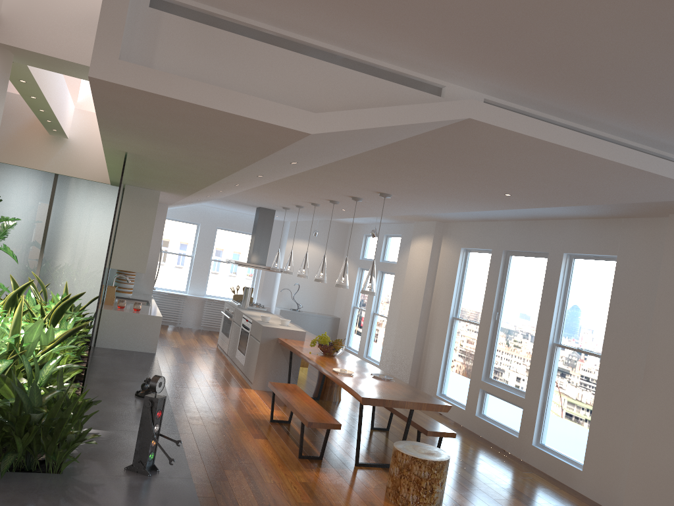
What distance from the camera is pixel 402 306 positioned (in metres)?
9.43

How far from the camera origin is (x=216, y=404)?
21.4 feet

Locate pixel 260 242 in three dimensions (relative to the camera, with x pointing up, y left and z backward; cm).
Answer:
(18, 129, -979)

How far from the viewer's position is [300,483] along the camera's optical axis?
464 cm

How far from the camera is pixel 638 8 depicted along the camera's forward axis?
1847 millimetres

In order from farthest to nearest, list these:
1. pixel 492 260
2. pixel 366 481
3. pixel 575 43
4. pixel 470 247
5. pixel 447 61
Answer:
1. pixel 470 247
2. pixel 492 260
3. pixel 366 481
4. pixel 447 61
5. pixel 575 43

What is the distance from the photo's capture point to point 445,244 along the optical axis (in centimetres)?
878

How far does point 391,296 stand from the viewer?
10.2 meters

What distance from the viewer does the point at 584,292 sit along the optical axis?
6.21m

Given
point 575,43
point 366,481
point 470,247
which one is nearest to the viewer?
point 575,43

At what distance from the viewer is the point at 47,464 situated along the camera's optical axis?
10.6 ft

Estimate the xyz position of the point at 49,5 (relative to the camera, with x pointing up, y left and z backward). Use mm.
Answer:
(1307, 1519, -3086)

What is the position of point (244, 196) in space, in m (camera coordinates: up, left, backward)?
(0.81, 1.32, -8.35)

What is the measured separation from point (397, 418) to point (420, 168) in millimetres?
4260

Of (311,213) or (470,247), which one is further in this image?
(311,213)

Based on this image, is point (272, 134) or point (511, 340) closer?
point (272, 134)

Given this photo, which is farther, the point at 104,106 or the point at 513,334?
the point at 513,334

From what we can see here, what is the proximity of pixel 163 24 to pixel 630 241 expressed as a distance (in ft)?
16.0

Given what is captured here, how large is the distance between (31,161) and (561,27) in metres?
6.55

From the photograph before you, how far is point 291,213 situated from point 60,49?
22.4 ft

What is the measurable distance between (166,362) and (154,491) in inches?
209

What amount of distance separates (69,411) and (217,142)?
5.50 feet

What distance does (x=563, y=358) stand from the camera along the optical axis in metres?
6.27
